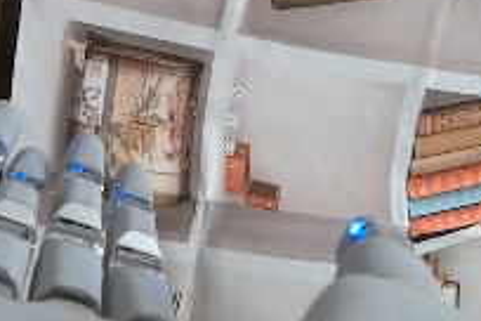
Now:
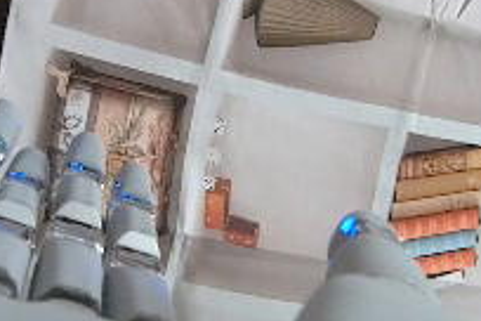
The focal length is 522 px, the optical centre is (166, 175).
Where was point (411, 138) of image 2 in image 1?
[429, 93]
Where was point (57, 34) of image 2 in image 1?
[73, 5]
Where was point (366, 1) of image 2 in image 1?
out of view
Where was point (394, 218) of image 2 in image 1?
[414, 175]
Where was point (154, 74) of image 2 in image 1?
[170, 41]
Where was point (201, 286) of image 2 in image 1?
[225, 251]
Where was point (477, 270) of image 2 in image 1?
out of view
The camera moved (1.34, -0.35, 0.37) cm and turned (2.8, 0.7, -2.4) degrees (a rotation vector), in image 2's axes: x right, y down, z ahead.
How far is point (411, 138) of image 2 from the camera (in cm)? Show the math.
In image 1: (429, 93)
Lens distortion: small, but non-square pixels can throw off triangulation
Depth by eye ≈ 53.0 cm
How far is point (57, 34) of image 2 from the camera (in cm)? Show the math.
In image 1: (73, 5)
Lens distortion: small, but non-square pixels can throw off triangulation
Depth by eye ≈ 46.4 cm
